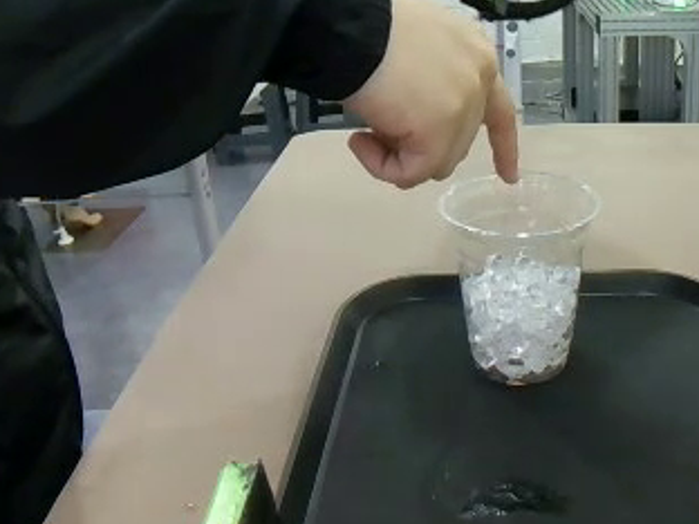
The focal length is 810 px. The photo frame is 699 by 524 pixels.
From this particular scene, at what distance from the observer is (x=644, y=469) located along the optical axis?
392 millimetres

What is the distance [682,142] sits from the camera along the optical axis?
805mm

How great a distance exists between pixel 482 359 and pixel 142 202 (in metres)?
2.97

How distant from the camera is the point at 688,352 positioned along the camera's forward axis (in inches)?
18.65

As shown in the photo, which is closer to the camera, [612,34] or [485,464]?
[485,464]

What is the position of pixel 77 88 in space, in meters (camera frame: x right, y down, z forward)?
(-0.106, -0.065, 0.297)

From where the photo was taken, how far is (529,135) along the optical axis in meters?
0.86

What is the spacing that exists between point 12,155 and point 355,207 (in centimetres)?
45.3

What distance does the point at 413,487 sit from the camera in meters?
0.41

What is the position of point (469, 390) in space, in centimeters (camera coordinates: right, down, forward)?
(7.0, 7.7, 47.3)

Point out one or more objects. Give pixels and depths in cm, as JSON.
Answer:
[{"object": "cup", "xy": [520, 278], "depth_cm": 42.4}, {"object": "tray", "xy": [626, 442], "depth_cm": 41.3}]

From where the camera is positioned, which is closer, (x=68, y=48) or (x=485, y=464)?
(x=68, y=48)

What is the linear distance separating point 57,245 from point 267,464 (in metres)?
2.81

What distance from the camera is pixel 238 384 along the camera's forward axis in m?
0.51

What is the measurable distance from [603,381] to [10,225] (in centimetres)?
40.8

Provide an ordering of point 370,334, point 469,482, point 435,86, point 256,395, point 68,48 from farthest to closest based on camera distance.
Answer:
point 370,334 > point 256,395 > point 469,482 > point 435,86 > point 68,48

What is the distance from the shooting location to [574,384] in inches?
18.34

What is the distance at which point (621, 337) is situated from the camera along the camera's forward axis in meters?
0.50
